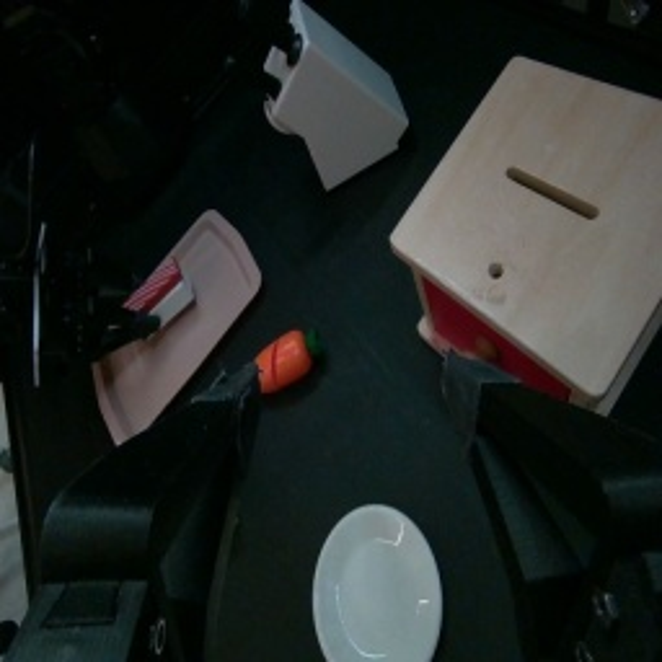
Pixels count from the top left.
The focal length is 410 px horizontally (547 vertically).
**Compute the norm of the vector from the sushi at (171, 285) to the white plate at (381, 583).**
around 14.3 inches

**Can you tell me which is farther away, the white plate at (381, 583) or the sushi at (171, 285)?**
the sushi

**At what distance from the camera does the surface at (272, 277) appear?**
around 19.9 inches

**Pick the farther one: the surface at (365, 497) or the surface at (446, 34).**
the surface at (446, 34)

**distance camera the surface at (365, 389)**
around 16.0 inches

